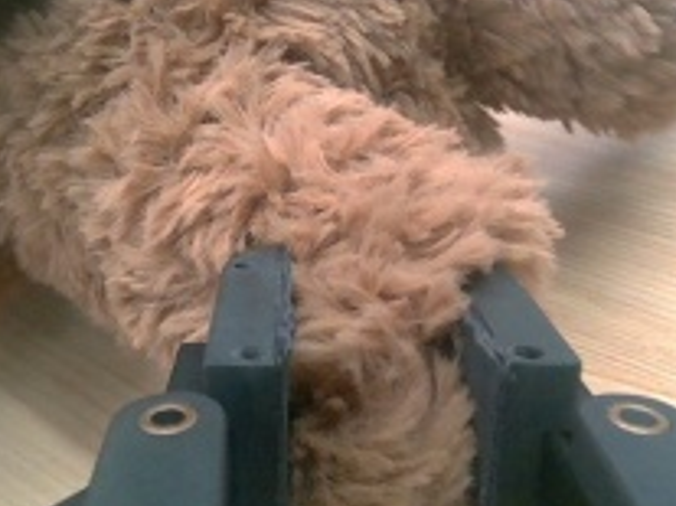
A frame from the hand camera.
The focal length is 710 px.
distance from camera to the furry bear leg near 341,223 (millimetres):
96
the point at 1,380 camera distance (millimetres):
215
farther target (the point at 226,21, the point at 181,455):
point at 226,21
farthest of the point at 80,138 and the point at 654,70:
point at 654,70
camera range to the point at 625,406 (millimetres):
73
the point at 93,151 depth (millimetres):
129
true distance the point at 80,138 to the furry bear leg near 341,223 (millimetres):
68
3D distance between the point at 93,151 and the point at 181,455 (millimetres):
83
